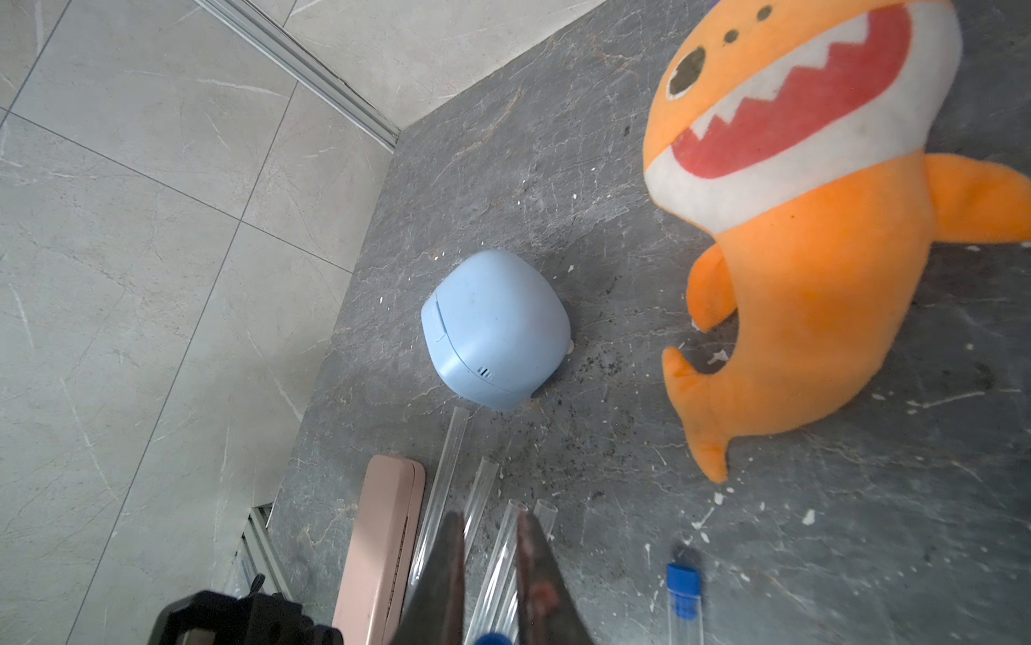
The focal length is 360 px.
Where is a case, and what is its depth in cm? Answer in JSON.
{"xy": [379, 531], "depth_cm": 33.7}
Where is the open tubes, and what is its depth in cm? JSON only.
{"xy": [446, 474], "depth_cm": 33.8}
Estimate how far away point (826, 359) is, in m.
0.15
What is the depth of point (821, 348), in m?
0.15
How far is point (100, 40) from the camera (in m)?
0.49
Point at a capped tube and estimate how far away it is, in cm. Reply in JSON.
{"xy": [685, 614], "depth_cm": 18.2}
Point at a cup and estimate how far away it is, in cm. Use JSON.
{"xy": [494, 329], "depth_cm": 22.7}
